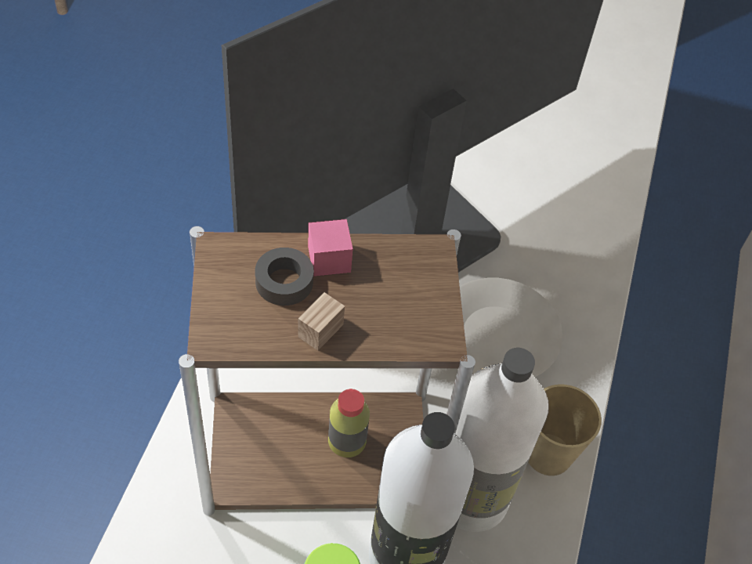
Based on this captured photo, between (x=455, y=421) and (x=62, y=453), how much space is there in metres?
1.183

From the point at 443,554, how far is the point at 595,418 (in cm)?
24.8

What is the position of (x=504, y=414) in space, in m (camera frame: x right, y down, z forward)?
(0.126, 0.131, 1.010)

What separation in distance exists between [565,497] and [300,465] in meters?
0.323

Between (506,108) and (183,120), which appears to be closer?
(506,108)

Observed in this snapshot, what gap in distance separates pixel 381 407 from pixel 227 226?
1146mm

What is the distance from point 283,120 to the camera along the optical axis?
1.075 meters

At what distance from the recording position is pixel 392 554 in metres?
1.091

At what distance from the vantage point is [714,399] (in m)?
2.158

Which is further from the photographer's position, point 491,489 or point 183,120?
point 183,120

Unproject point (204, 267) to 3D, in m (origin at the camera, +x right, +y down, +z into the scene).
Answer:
(-0.167, -0.014, 1.000)

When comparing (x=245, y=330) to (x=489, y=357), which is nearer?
(x=245, y=330)

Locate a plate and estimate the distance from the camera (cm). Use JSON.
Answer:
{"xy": [508, 323], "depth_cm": 138.5}

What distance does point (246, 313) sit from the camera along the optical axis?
97.2 cm

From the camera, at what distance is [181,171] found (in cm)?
242.9

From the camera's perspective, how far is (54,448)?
198.7cm

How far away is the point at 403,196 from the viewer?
1497 millimetres

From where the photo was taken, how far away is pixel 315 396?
1.287m
